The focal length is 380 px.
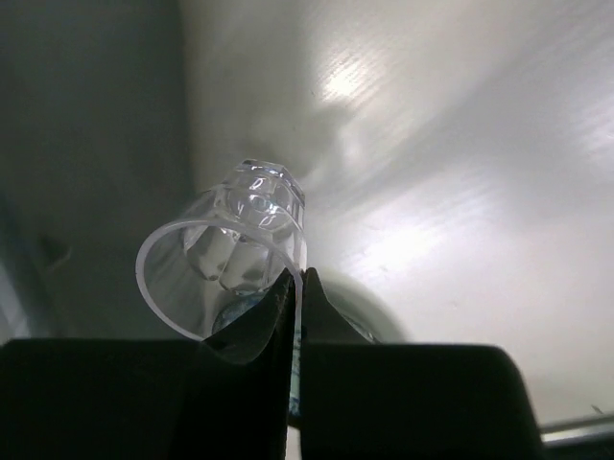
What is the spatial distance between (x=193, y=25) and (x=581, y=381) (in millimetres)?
308

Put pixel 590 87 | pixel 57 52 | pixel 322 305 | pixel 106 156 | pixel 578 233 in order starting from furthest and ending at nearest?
pixel 106 156
pixel 57 52
pixel 578 233
pixel 590 87
pixel 322 305

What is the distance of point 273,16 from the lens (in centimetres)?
18.0

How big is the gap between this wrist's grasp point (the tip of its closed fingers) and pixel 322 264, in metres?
0.098

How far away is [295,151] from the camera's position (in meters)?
0.212

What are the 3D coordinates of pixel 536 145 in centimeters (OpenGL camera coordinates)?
(10.3, 3.8, -17.4)

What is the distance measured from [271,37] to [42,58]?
0.466 feet

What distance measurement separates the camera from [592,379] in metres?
0.229

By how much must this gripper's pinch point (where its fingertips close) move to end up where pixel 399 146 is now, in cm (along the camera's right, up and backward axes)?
(4.9, 6.1, -4.4)

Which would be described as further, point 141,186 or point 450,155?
point 141,186

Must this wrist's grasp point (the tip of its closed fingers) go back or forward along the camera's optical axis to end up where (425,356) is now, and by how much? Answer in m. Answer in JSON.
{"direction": "back", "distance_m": 0.116}

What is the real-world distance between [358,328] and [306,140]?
5.28 inches

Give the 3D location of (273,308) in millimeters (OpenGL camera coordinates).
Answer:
(-11, -22, -100)

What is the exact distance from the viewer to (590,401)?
0.779 feet

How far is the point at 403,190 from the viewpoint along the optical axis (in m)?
0.205

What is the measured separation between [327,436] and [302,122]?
7.41 inches

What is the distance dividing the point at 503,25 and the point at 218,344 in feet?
0.546

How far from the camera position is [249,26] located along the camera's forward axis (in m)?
0.186

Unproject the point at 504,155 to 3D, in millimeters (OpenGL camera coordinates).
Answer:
(91, 35, -181)

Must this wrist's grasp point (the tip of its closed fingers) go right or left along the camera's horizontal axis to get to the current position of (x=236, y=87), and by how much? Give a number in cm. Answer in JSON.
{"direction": "left", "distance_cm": 3.7}

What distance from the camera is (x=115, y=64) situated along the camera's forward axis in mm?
212

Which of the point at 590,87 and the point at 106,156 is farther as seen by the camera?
the point at 106,156

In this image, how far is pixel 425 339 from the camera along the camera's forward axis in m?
0.252

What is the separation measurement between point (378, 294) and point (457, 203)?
80 mm

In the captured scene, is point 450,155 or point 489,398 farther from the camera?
point 450,155

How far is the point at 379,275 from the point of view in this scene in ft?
0.778

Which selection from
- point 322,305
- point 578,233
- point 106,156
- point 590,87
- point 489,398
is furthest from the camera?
point 106,156
